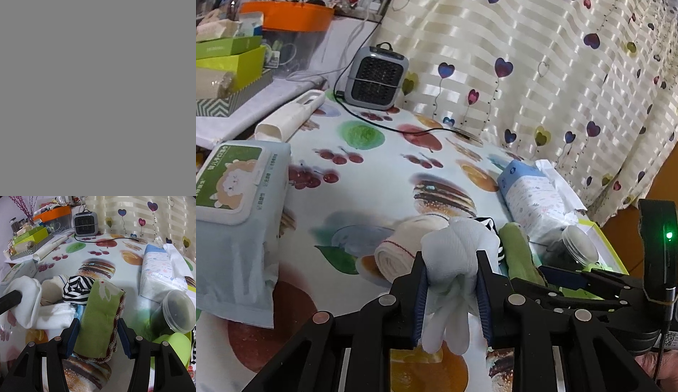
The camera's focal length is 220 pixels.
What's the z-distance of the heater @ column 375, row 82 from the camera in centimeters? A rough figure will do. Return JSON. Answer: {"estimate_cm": 40}
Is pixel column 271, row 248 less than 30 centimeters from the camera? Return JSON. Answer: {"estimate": true}
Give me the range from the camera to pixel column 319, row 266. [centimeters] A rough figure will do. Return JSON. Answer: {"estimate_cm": 16}
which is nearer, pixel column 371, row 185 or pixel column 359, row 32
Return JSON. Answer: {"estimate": "pixel column 371, row 185"}
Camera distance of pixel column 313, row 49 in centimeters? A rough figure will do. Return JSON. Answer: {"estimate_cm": 50}
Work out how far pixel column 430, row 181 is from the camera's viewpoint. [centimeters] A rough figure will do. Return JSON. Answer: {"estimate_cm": 32}
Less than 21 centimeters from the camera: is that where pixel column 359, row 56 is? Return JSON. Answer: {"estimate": false}
